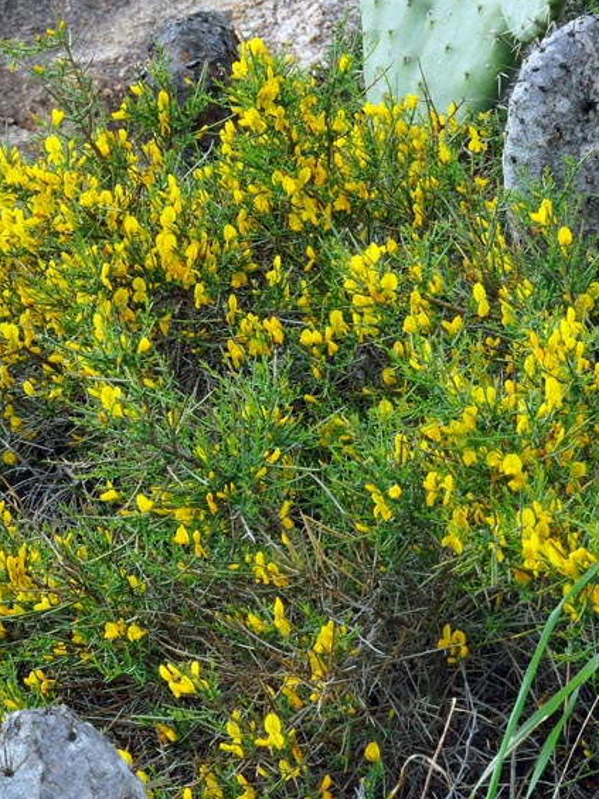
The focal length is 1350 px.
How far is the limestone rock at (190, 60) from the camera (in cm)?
428.1
